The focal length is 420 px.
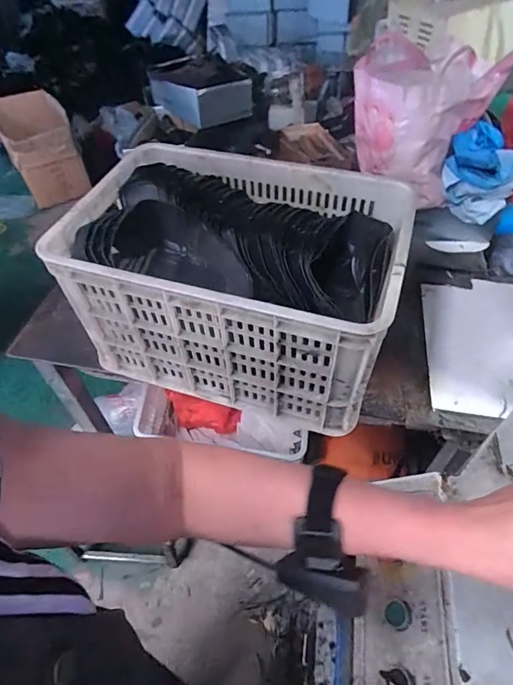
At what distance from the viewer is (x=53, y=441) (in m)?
0.27

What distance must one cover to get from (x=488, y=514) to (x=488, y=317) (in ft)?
2.31

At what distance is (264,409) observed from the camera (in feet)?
2.50

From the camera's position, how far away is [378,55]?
86.7 centimetres

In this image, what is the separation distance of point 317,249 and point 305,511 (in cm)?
48.7

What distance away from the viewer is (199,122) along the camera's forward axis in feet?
4.39

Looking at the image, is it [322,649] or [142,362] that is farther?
[322,649]

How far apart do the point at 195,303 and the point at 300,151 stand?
2.866ft

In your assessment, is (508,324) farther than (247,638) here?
No

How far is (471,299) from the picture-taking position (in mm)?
906

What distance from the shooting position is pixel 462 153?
2.847ft

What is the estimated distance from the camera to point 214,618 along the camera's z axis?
118.3 cm

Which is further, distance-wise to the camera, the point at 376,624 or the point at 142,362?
the point at 142,362

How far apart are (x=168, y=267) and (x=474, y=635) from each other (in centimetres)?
65.1

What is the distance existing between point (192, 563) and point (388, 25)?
1491 mm

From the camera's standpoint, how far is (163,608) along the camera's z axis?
119.5cm

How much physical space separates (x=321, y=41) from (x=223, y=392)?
6.473ft

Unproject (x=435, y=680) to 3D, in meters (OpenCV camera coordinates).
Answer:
(0.180, 0.339, 0.423)

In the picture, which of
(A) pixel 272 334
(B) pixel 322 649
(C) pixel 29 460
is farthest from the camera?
(B) pixel 322 649

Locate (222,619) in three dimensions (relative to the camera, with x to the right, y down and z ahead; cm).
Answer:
(-9.6, 77.2, 118.1)

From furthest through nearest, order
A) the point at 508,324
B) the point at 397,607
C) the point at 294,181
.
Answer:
the point at 508,324
the point at 294,181
the point at 397,607

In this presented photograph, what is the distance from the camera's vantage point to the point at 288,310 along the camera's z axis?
0.53 m

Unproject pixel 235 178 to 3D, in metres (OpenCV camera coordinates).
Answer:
(-0.040, -0.304, 0.781)
